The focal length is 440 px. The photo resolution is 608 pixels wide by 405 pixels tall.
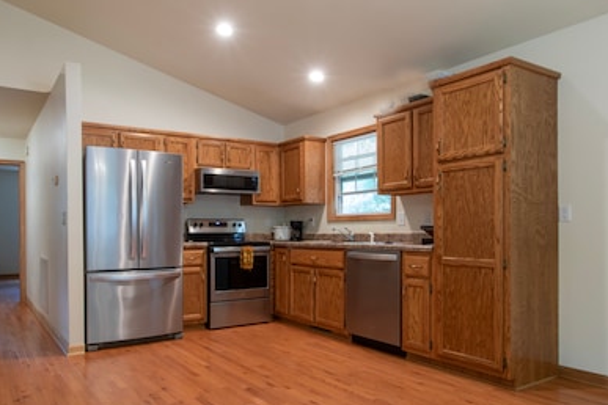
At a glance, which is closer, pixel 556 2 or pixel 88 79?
pixel 556 2

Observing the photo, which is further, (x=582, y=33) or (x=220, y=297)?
(x=220, y=297)

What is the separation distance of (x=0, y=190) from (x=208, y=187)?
684 centimetres

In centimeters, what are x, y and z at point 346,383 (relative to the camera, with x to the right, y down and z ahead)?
(28, 130, 313)

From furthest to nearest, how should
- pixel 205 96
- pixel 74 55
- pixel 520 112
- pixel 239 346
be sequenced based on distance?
pixel 205 96
pixel 74 55
pixel 239 346
pixel 520 112

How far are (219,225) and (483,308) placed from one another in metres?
3.10

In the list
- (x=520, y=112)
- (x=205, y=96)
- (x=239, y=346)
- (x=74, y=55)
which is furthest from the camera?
(x=205, y=96)

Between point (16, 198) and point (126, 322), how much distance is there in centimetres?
730

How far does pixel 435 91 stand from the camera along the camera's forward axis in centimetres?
370

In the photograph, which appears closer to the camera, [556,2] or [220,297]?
[556,2]

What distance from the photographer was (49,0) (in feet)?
13.8

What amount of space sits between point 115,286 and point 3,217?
7152mm

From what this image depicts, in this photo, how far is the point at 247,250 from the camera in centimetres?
487

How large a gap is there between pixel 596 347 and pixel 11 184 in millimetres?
10421

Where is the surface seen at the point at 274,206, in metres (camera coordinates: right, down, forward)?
(-0.44, 0.06, 5.94)

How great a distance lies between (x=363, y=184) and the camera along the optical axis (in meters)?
5.14

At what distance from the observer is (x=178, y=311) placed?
13.9ft

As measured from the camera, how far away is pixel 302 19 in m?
3.91

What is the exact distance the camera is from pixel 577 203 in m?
3.54

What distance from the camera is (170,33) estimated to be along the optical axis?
4455 mm

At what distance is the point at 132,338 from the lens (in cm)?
390

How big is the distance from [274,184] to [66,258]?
2.80 metres

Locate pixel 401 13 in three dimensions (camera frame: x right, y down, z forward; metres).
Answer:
(0.71, -1.44, 3.66)
